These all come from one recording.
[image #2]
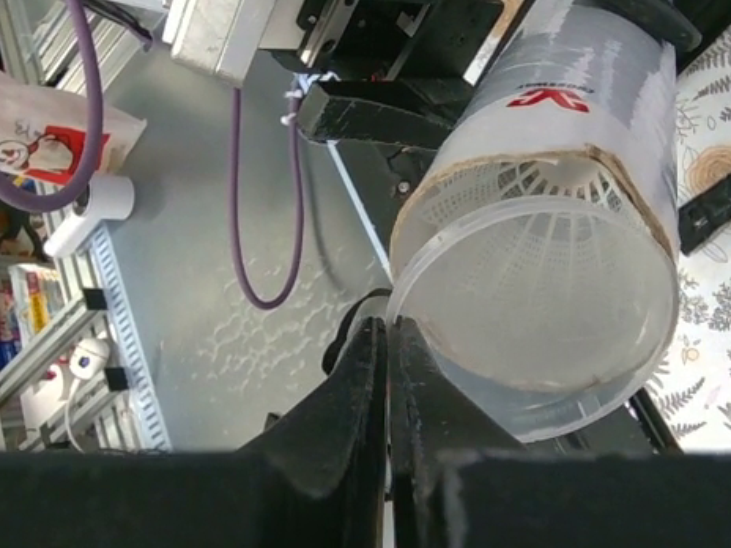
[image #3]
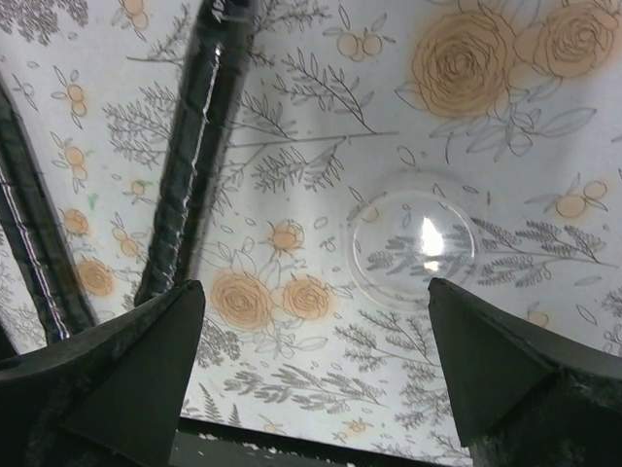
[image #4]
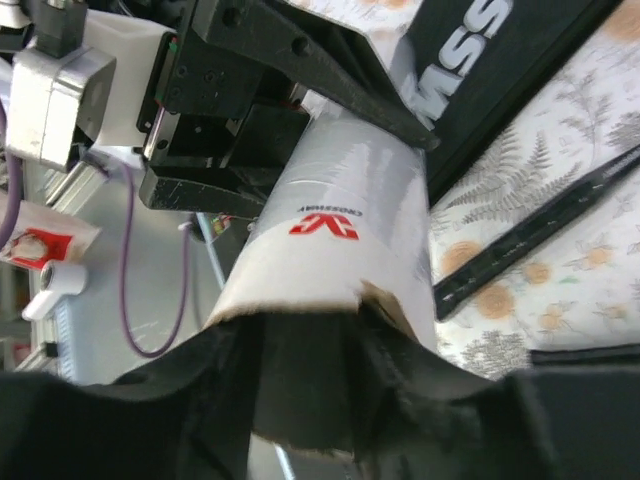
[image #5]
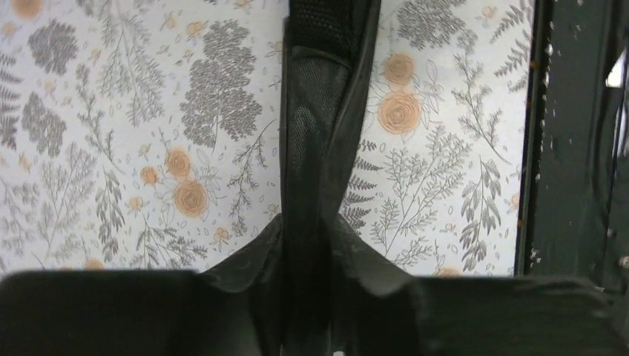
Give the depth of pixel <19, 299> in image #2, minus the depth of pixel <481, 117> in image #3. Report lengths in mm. 1952 mm
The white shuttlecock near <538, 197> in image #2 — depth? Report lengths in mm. 142 mm
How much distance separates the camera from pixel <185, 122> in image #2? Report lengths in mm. 765 mm
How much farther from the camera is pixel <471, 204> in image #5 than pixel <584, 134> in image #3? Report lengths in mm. 137 mm
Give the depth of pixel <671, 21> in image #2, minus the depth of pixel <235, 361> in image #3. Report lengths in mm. -38 mm
